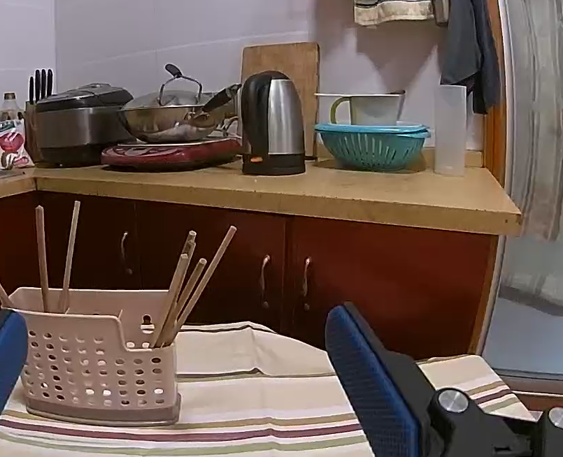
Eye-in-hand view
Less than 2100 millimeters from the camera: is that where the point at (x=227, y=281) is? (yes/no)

Yes

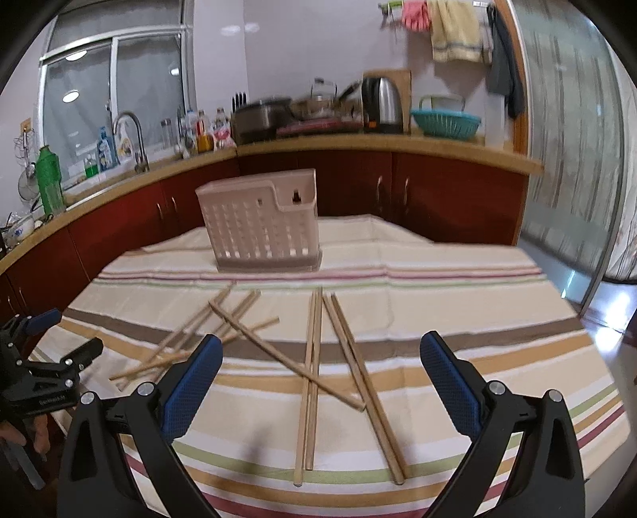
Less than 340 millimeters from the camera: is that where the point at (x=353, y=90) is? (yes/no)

No

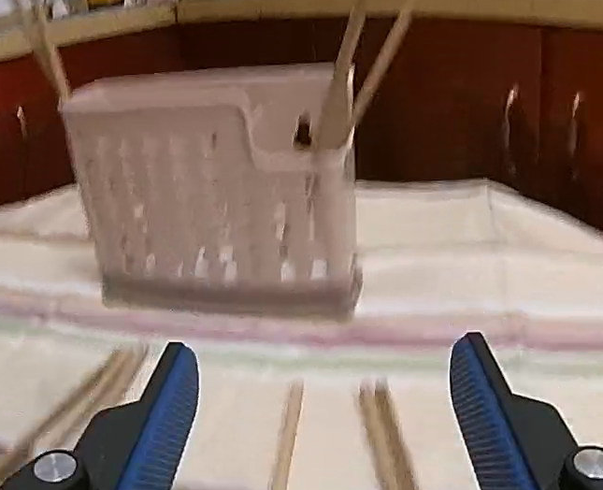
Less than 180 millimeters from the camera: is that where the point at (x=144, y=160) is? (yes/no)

No

